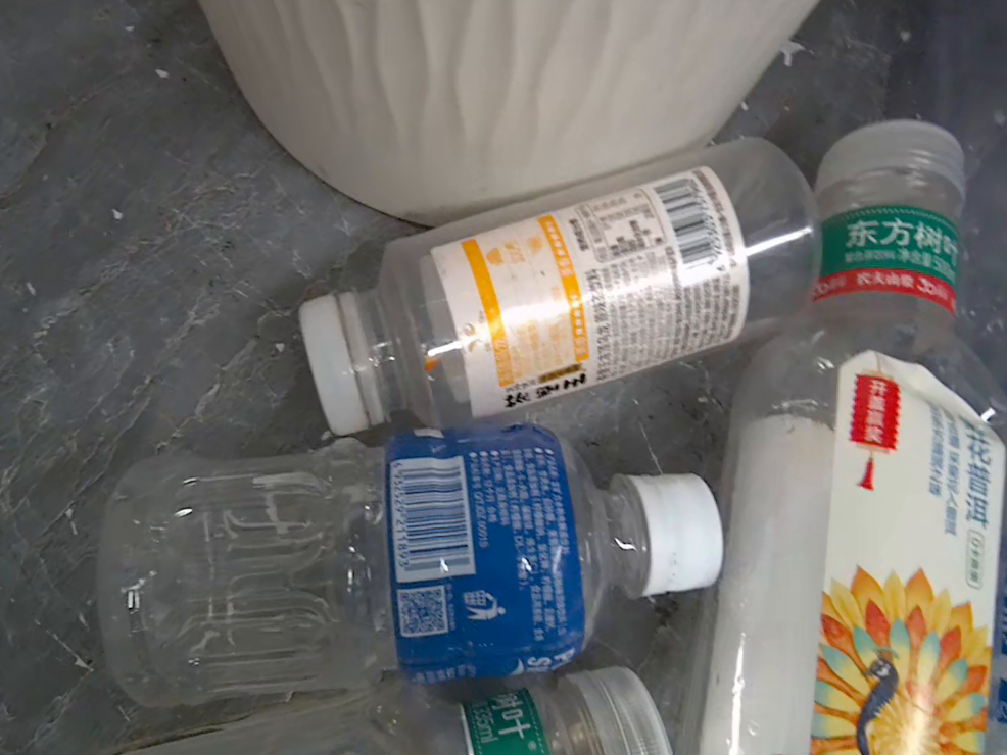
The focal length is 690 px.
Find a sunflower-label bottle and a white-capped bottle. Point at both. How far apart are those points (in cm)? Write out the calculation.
Sunflower-label bottle: at (846, 626), depth ≈ 15.8 cm
White-capped bottle: at (649, 265), depth ≈ 18.7 cm
Difference in the image plane ≈ 9.2 cm
Depth difference = 18.7 − 15.8 = 2.9 cm
Distance = √(difference in the image plane² + depth difference²) = √(9.2² + 2.9²) = 9.6 cm
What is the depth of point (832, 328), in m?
0.19
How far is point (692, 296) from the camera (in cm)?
19.0
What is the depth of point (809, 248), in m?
0.19
